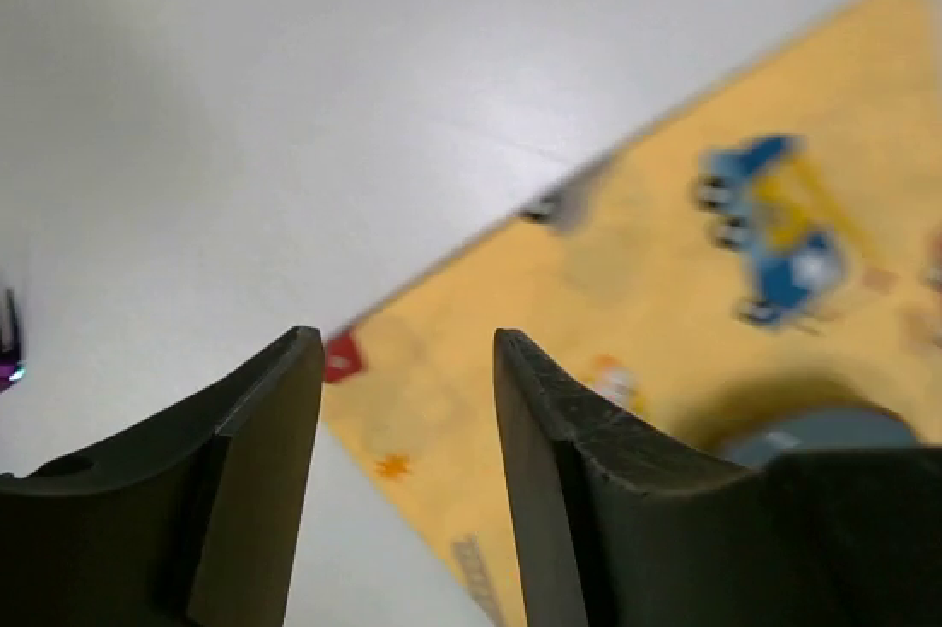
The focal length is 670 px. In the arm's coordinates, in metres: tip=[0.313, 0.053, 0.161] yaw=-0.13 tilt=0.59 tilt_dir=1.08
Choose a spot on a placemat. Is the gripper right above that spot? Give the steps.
Placemat: pixel (698, 308)
Spot straight below the gripper: (331, 190)
Gap right in the image ≈ 0.193 m
Gap up in the image ≈ -0.078 m
Image right, in the arm's axes = (cos(yaw), sin(yaw)) = (cos(-0.13), sin(-0.13)) = (0.992, -0.130)
Image up, in the arm's axes = (-sin(yaw), cos(yaw)) = (0.130, 0.992)
Move = gap right × image right + gap up × image up = 0.193 × (0.992, -0.130) + (-0.078) × (0.130, 0.992) = (0.181, -0.102) m
Target = tip + move = (0.313, 0.053) + (0.181, -0.102) = (0.494, -0.049) m
Length of the move = √(0.181² + (-0.102)²) = 0.208 m
Lined up (within 0.02 m)? 0.208 ≥ 0.02, so no
